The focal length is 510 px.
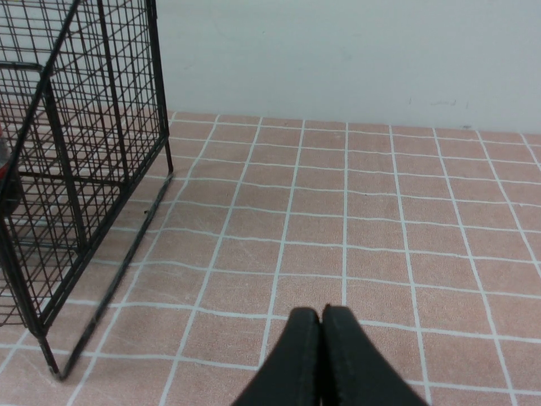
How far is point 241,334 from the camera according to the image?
1.046 ft

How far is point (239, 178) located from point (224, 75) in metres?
0.155

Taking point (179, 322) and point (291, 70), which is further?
point (291, 70)

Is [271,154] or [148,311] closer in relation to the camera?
[148,311]

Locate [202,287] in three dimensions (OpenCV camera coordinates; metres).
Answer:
(-0.046, 0.058, 0.354)

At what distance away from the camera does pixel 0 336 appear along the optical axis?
1.041 feet

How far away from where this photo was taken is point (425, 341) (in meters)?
0.315

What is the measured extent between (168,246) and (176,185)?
0.282 ft

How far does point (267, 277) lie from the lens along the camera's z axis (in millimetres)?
362

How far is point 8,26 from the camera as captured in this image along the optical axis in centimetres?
54.3

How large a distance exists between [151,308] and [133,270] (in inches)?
1.65

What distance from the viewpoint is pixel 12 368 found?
0.978ft

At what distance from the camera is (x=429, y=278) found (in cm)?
36.3

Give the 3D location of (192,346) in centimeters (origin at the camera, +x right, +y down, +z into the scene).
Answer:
(-4.7, 8.7, 31.1)

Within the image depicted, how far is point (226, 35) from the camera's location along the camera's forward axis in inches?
21.50

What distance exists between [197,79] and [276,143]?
124 millimetres

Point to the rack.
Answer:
[101,112]

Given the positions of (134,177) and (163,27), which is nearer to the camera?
(134,177)
